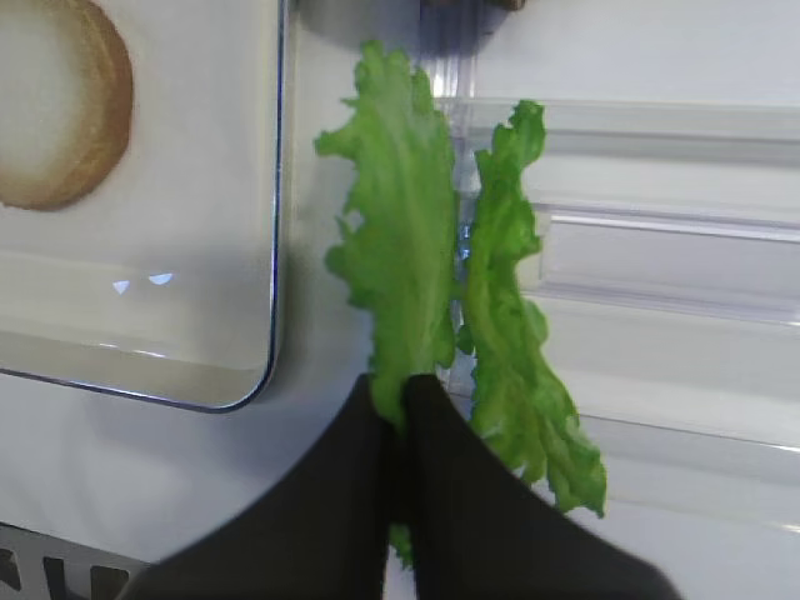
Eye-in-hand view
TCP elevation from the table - 118mm
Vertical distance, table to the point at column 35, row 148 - 21mm
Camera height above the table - 230mm
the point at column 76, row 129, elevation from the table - 21mm
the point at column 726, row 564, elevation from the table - 0mm
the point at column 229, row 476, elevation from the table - 0mm
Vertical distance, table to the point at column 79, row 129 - 21mm
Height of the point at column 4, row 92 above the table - 20mm
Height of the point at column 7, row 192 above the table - 21mm
